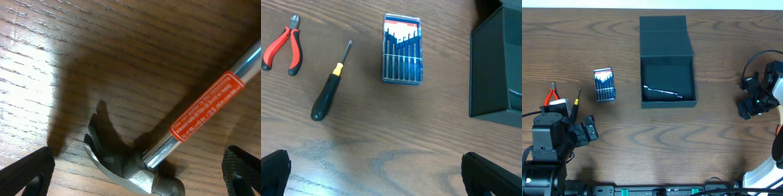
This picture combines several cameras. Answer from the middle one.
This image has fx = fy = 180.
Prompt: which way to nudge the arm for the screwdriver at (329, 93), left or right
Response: Left.

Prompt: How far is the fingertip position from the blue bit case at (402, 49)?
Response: 25.9 cm.

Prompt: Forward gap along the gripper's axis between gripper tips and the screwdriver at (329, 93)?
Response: 17.6 cm.

